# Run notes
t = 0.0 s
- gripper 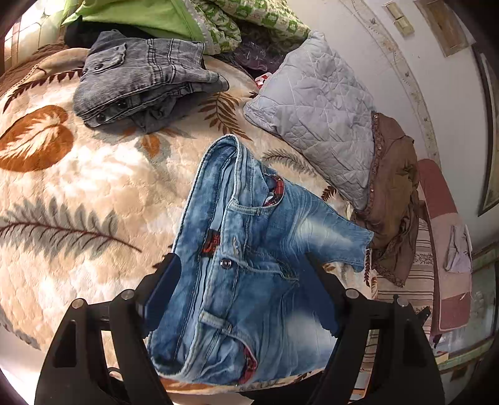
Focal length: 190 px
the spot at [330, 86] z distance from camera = 418 mm.
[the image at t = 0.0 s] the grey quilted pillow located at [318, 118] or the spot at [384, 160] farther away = The spot at [384, 160].
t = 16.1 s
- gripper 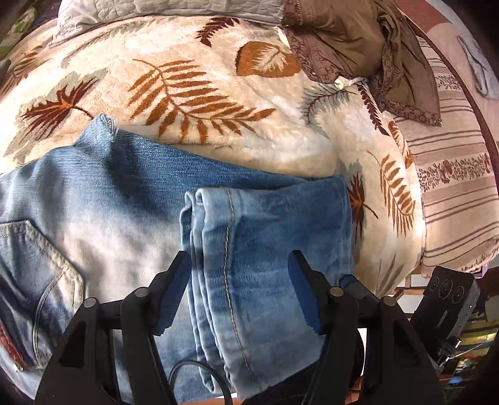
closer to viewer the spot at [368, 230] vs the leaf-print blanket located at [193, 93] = The leaf-print blanket located at [193, 93].
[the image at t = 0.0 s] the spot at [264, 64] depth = 488 mm.
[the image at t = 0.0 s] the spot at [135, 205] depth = 199 mm.
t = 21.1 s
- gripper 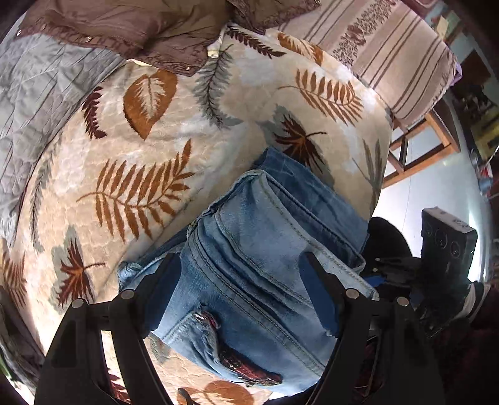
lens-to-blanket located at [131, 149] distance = 240 mm.
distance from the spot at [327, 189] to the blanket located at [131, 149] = 275 mm.
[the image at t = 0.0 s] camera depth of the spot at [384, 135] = 470 mm.
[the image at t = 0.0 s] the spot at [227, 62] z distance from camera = 420 mm.
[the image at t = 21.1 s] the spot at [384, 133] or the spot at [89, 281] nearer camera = The spot at [89, 281].
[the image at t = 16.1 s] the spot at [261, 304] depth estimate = 128 mm.
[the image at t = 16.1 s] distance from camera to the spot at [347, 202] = 159 mm.
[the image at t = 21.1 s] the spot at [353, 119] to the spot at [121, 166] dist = 397 mm.
